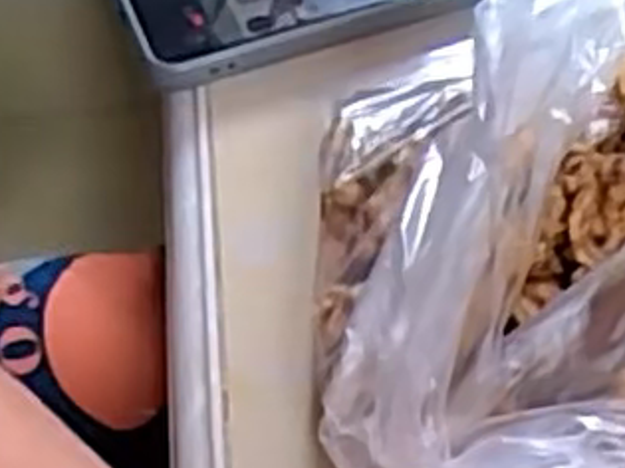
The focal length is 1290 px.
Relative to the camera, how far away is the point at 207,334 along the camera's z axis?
0.34 m

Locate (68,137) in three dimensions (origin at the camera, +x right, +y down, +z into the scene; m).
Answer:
(-0.290, -0.118, 1.599)

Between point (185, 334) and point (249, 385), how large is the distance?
1.04 inches

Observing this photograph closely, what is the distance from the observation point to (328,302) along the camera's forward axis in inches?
12.43

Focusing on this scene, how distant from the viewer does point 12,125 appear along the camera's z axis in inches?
63.11

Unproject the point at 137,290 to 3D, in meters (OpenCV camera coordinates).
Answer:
(-0.052, 0.017, 0.400)

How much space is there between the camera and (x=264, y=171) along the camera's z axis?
1.226 ft

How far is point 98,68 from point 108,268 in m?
1.12

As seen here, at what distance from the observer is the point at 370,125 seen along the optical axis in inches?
13.61

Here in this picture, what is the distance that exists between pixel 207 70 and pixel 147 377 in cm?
9.2

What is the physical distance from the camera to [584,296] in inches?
10.90

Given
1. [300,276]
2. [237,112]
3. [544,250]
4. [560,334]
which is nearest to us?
[560,334]

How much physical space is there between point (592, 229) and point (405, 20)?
130 mm

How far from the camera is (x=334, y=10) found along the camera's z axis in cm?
39.9

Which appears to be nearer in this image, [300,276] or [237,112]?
[300,276]

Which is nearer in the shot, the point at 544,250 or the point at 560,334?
the point at 560,334

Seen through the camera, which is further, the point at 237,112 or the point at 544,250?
the point at 237,112

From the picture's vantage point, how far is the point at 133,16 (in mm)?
399

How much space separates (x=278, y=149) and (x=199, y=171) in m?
0.02

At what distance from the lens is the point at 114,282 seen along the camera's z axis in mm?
400

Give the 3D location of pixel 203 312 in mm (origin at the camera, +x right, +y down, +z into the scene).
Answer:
(-28, 20, 344)

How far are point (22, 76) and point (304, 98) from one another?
121.2cm

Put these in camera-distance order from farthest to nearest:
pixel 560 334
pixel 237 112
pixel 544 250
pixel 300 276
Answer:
pixel 237 112
pixel 300 276
pixel 544 250
pixel 560 334
